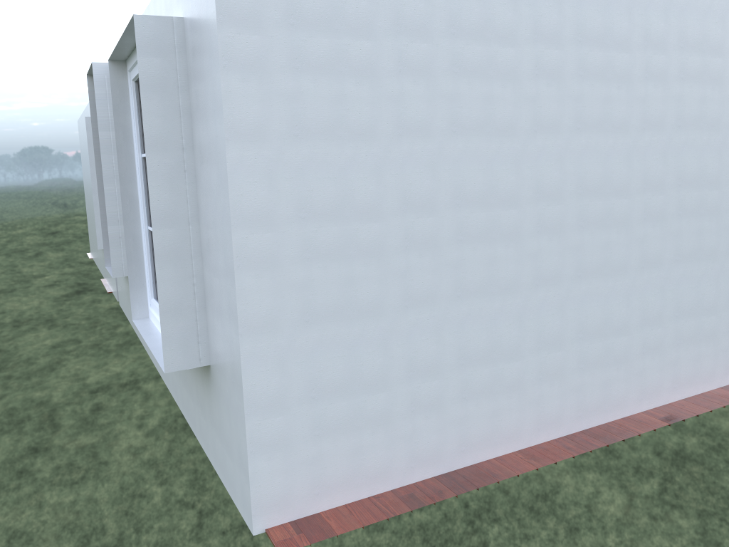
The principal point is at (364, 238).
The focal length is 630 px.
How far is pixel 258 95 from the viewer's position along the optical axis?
2996mm

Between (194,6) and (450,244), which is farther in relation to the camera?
(450,244)

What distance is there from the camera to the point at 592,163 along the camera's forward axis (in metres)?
4.01

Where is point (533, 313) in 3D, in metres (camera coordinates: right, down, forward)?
(1.05, 0.47, 3.90)

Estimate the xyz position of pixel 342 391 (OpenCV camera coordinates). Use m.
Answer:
(-0.12, 0.81, 3.34)

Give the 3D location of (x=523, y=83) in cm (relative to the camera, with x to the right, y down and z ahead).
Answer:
(93, -91, 370)

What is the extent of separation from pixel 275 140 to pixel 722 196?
3.45 meters

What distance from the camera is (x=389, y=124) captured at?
3.33 m

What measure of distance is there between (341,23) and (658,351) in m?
3.16

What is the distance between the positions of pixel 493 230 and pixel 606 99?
1.19 m

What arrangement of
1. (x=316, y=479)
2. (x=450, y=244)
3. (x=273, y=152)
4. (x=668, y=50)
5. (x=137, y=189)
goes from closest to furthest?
(x=273, y=152) → (x=316, y=479) → (x=450, y=244) → (x=668, y=50) → (x=137, y=189)

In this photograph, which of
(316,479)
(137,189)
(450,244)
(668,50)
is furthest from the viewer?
(137,189)

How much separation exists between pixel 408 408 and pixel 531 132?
177cm

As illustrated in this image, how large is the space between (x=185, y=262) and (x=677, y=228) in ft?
10.9

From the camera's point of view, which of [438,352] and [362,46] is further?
[438,352]

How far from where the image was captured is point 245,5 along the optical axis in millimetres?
2930

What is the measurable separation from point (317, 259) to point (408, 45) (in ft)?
4.03

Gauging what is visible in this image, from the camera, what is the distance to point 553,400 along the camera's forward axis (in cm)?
404

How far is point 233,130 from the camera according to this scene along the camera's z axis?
9.70ft

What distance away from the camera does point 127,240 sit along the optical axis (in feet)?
16.0

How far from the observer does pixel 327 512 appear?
3.34 m

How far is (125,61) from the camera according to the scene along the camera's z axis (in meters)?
4.75
